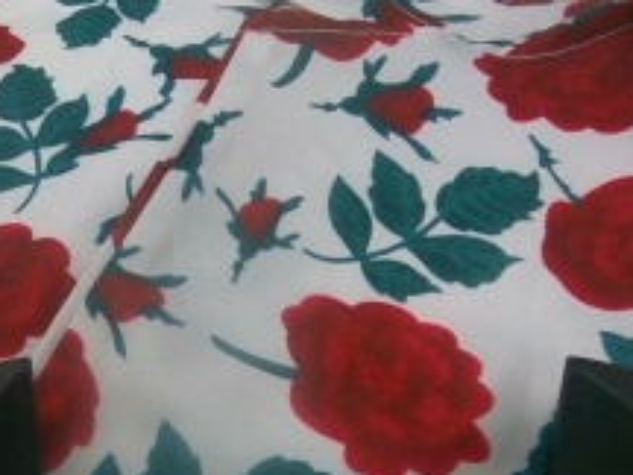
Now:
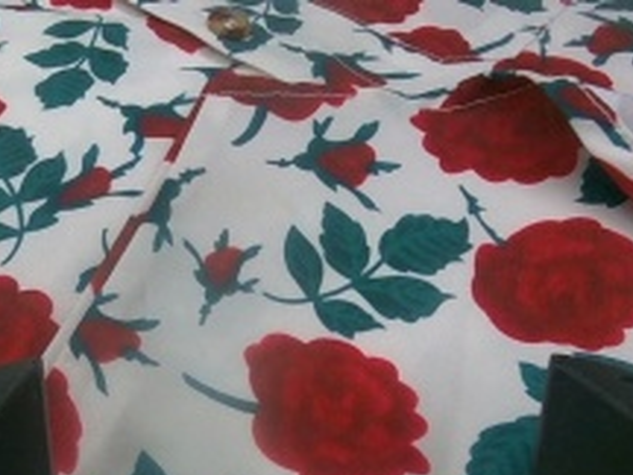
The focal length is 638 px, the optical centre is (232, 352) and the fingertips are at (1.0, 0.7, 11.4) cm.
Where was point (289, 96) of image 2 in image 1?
[337, 34]
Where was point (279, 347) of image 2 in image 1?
[321, 310]
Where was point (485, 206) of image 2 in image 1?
[558, 159]
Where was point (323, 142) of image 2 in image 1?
[375, 84]
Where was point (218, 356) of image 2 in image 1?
[252, 316]
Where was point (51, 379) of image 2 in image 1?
[64, 343]
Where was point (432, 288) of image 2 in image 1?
[496, 250]
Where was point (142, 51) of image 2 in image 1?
out of view
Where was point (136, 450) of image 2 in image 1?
[157, 419]
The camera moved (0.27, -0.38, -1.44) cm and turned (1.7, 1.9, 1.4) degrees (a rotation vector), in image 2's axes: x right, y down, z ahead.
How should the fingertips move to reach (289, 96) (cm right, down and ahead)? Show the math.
Match in image 1: (337, 34)
Lens distortion: small
Corrected for the turn = (337, 34) rotated by (-1.7, -1.9, -1.4) degrees = (307, 57)
Disparity in y = 57 - 96 = -39 px
Pixels from centre = 57 - 352 = -295 px
Depth = (focal length * move down - pixels from centre * move ahead) / disparity = (638 * (-0.38) - (-295) * (-1.44)) / (-39) = (-242.44 - 424.8) / (-39) = -667.24 / (-39) = 17.1 cm
Right of the camera = (x - centre x) * depth / focal length = (289 - 232) * 17.1 / 638 = 1.5 cm
Down from the camera = (y - centre y) * depth / focal length = (96 - 352) * 17.1 / 638 = -6.9 cm
From the fingertips = (right, down, depth) - fingertips = (1.5, -6.9, 17.1) - (1.0, 0.7, 11.4) = (0.5, -7.6, 5.7) cm
Would the fingertips close on that exact spot? no
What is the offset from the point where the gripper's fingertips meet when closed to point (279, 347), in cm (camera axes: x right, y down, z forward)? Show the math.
Match in image 1: (321, 310)
Lens distortion: small
Corrected for the turn = (321, 310) rotated by (-1.7, -1.9, -1.4) degrees = (299, 327)
Disparity in x = 299 - 279 = 20 px
Pixels from centre = 299 - 232 = 67 px
Depth = (focal length * move right - pixels from centre * move ahead) / disparity = (638 * 0.27 - 67 * (-1.44)) / 20 = (172.26 - (-96.48)) / 20 = 268.74 / 20 = 13.4 cm
Right of the camera = (x - centre x) * depth / focal length = (279 - 232) * 13.4 / 638 = 1.0 cm
Down from the camera = (y - centre y) * depth / focal length = (347 - 352) * 13.4 / 638 = -0.1 cm
From the fingertips = (right, down, depth) - fingertips = (1.0, -0.1, 13.4) - (1.0, 0.7, 11.4) = (0.0, -0.8, 2.0) cm
Would the fingertips close on that exact spot? no
